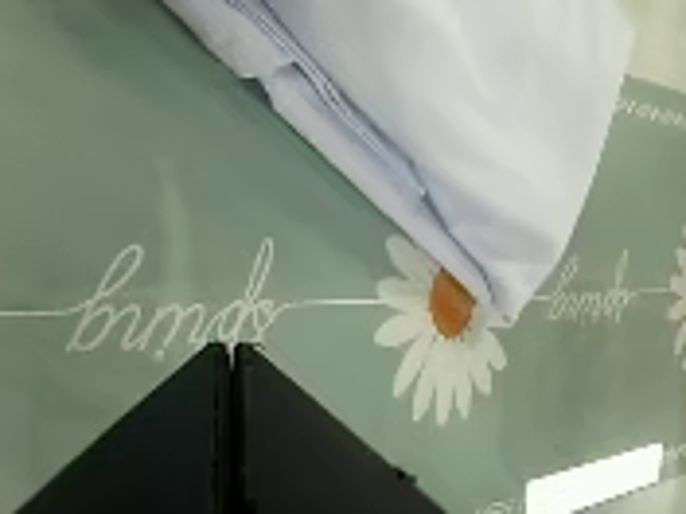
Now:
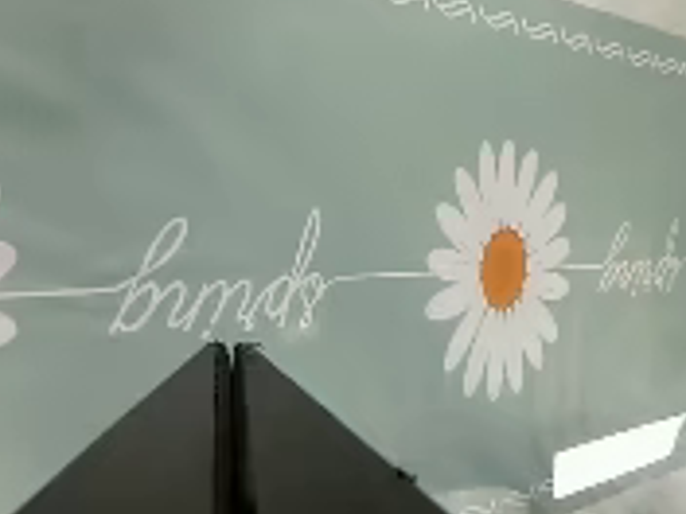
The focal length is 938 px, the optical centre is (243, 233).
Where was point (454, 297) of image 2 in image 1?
[403, 325]
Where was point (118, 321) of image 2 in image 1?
[75, 340]
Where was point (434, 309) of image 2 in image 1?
[383, 336]
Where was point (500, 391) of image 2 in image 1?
[449, 416]
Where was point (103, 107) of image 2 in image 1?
[62, 140]
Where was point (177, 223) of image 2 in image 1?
[133, 250]
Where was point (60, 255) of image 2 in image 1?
[19, 278]
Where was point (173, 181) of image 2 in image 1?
[129, 210]
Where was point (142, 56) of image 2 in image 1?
[101, 93]
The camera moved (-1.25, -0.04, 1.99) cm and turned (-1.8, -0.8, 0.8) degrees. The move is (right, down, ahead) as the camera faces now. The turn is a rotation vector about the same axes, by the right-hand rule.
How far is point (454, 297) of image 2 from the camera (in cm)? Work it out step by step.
Same point in image 1: (403, 325)
Lens distortion: small
Corrected for the turn = (403, 325) rotated by (1.8, 0.8, -0.8) degrees = (417, 293)
Parallax in x = 417 - 454 = -37 px
Pixels from centre = 417 - 243 = 174 px
Depth = (focal length × move right - pixels from centre × move ahead) / parallax = (938 × (-1.25) - 174 × 1.99) / (-37) = (-1172.5 - 346.26) / (-37) = -1518.76 / (-37) = 41.0 cm
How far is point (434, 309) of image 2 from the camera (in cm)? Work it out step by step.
Same point in image 1: (383, 336)
Lens distortion: small
Corrected for the turn = (383, 336) rotated by (1.8, 0.8, -0.8) degrees = (397, 304)
Parallax in x = 397 - 434 = -37 px
Pixels from centre = 397 - 243 = 154 px
Depth = (focal length × move right - pixels from centre × move ahead) / parallax = (938 × (-1.25) - 154 × 1.99) / (-37) = (-1172.5 - 306.46) / (-37) = -1478.96 / (-37) = 40.0 cm
